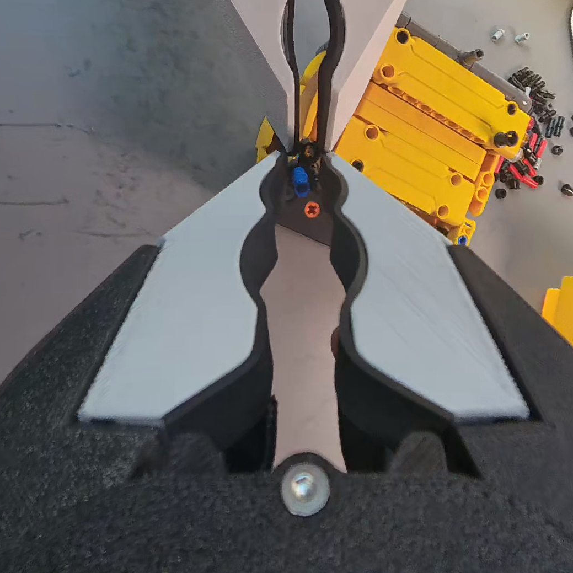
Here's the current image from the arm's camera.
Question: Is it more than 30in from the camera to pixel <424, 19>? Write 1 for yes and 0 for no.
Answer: 0

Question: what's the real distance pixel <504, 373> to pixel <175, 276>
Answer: 2.4in

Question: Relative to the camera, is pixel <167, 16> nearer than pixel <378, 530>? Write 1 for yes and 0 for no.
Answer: 0

